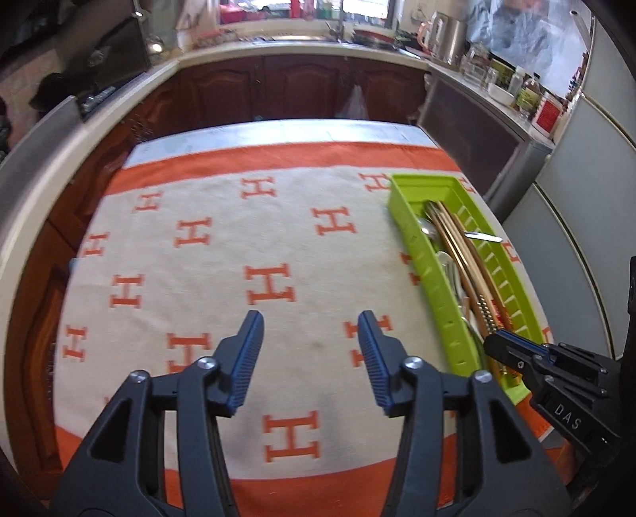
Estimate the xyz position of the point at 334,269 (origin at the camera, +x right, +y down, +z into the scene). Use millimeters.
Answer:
(24, 21, 258)

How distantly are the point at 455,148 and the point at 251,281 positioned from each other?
0.922 metres

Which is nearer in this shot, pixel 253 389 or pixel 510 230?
pixel 253 389

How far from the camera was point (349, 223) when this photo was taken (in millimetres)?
297

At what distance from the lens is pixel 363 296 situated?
0.241 metres

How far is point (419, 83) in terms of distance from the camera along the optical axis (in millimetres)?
857

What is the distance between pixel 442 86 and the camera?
2.461 ft

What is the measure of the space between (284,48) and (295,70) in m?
0.113

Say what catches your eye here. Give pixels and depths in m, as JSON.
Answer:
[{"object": "green tray", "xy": [429, 271], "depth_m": 0.230}]

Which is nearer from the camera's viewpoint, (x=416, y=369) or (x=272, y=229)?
(x=416, y=369)

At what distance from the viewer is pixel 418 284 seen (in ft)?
0.827

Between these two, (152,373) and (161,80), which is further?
(161,80)

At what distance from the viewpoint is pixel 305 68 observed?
2.587 ft

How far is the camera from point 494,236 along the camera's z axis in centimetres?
24.0

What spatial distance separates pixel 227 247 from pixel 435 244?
0.246 metres

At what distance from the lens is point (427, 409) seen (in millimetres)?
52

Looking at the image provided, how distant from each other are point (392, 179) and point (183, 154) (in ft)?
1.192

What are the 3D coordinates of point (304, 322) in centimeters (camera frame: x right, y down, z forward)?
(-0.6, 6.8, 22.2)
